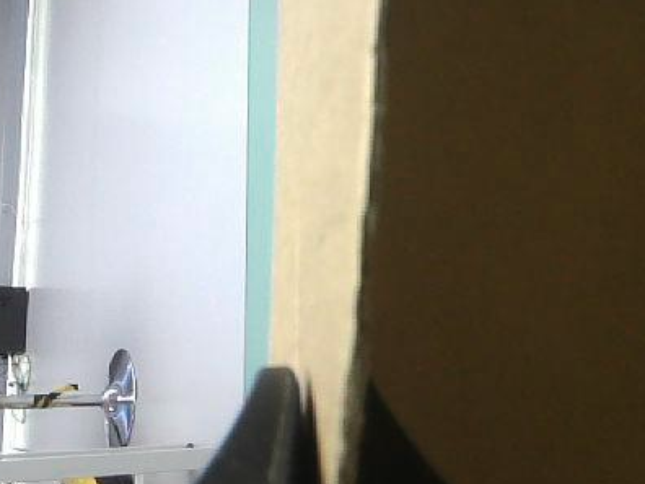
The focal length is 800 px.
The estimated depth of the spot at (0, 8) from the camera is 192.3 inches.
Between the spot at (263, 274) and the spot at (10, 422), the lens is nearest to the spot at (263, 274).
The range from the camera to the spot at (359, 476) is 3.4 inches.
Relative to the camera, the spot at (26, 49) sits at a depth of 194.3 inches.
The distance separating the spot at (0, 8) and the spot at (263, 274) is roughly 191.0 inches.
As far as I can tell, the spot at (385, 442) is 3.7 inches from the camera.
The distance between the lens and the spot at (331, 466) is 3.4 inches.
